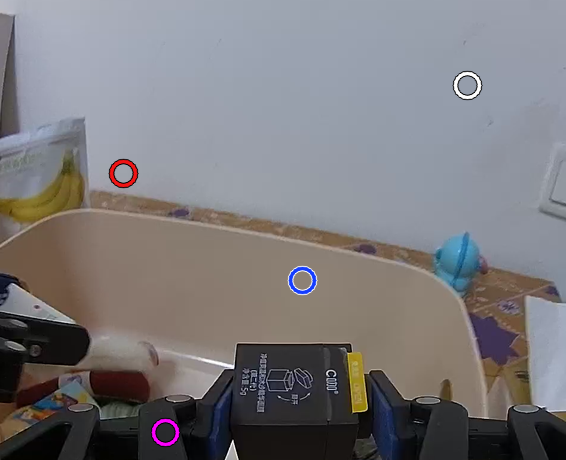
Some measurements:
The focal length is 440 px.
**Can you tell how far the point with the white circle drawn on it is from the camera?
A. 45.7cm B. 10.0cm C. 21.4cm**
A. 45.7cm

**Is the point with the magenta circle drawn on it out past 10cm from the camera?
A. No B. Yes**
A. No

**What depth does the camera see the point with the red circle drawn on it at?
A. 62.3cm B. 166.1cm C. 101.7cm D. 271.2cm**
A. 62.3cm

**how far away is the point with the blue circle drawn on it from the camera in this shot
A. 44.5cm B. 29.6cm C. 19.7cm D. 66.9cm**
B. 29.6cm

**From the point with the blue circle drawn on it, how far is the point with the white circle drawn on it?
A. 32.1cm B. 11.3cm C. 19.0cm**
A. 32.1cm

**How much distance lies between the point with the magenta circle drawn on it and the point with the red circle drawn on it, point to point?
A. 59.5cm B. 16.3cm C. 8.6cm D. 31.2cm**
A. 59.5cm

